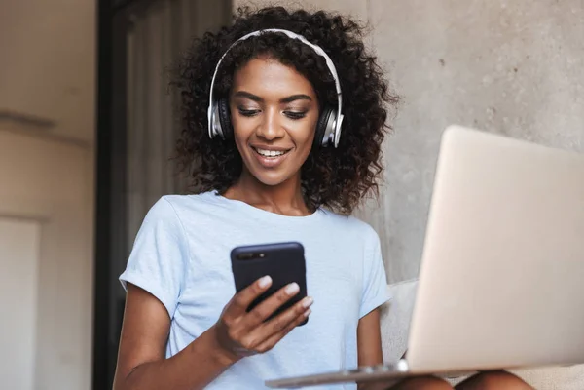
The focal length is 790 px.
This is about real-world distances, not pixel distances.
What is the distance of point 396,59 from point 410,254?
1.65ft

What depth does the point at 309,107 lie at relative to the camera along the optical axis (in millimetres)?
1420

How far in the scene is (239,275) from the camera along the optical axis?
104cm

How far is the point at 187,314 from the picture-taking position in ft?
4.36

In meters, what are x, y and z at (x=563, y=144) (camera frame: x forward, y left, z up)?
(1.71, -0.58, 0.11)

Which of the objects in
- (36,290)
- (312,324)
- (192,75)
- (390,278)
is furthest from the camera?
(36,290)

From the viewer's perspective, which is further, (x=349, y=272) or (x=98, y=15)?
(x=98, y=15)

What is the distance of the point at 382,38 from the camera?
209 cm

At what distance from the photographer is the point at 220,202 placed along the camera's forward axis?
1.46 meters

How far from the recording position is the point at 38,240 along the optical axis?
13.2ft

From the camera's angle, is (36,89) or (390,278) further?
(36,89)

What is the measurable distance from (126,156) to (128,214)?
0.81 feet

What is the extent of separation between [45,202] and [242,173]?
9.17 feet

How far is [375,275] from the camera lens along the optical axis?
1.56 metres

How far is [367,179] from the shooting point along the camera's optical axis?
174 cm

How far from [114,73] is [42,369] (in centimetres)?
155

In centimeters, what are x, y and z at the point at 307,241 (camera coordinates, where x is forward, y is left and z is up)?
(146, -3, -9)

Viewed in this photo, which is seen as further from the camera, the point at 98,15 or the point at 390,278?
the point at 98,15

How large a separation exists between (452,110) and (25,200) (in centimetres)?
272

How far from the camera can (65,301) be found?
4016 millimetres

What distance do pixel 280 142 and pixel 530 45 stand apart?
741mm

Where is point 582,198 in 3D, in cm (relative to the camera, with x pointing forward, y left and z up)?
(103, -38, 0)

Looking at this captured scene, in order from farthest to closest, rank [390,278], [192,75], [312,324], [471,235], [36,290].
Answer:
[36,290] > [390,278] > [192,75] > [312,324] > [471,235]
